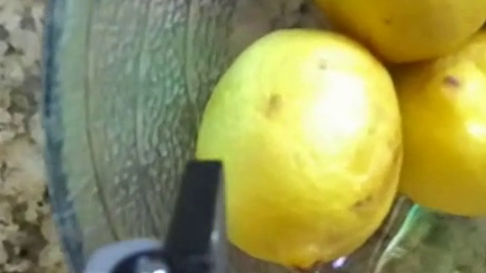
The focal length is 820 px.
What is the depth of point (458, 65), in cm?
23.4
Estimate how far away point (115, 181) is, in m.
0.202
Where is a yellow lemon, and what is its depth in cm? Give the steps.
Position in the image: (300, 114)
Endpoints: (282, 264), (316, 31)
Apparent size = sqrt((316 - 282)^2 + (264 - 31)^2) = 235 px
Real size: about 6.2 cm
Distance from the camera = focal length * real size / apparent size = 820 * 6.2 / 235 = 21.6 cm
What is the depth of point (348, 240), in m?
0.214
